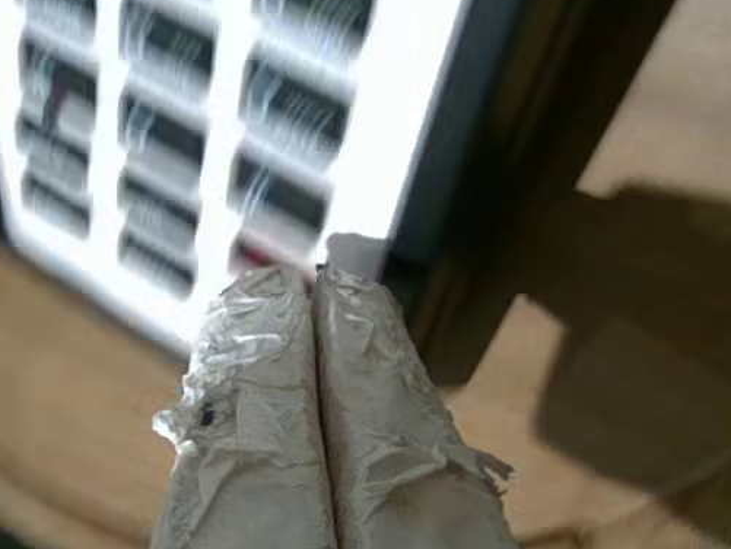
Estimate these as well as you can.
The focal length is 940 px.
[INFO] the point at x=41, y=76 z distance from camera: 5.4 in.
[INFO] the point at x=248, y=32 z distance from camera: 4.5 in.
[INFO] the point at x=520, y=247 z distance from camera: 6.2 in.
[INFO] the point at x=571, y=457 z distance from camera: 6.7 in.
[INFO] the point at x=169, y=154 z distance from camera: 5.2 in.
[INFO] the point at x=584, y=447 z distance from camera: 6.6 in.
